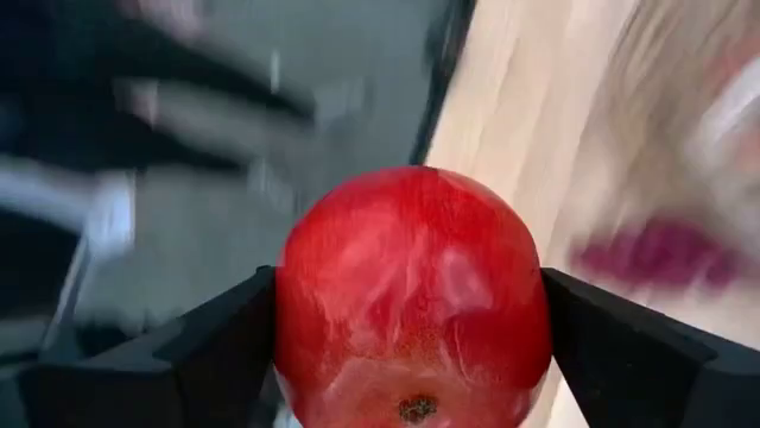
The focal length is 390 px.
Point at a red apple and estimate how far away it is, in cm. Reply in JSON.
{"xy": [416, 340], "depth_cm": 7.8}
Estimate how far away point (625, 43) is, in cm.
35.6
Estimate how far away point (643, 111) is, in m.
0.34
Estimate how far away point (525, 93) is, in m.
0.39
